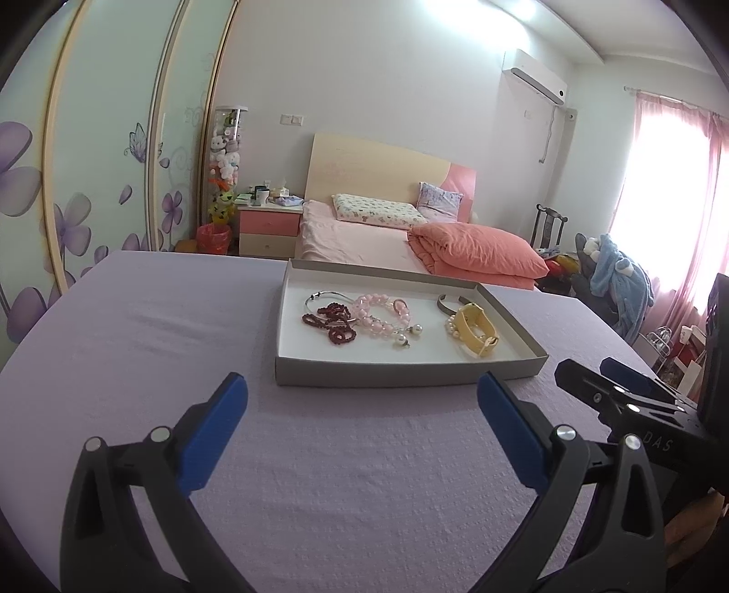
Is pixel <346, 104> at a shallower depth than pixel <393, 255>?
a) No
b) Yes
a
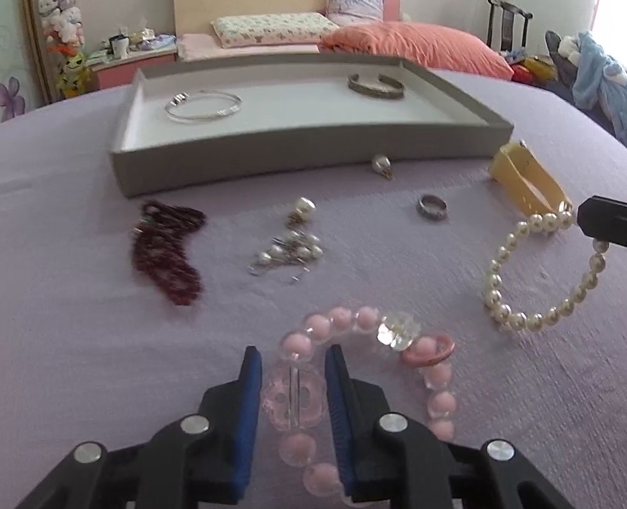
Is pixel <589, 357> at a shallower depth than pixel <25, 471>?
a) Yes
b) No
b
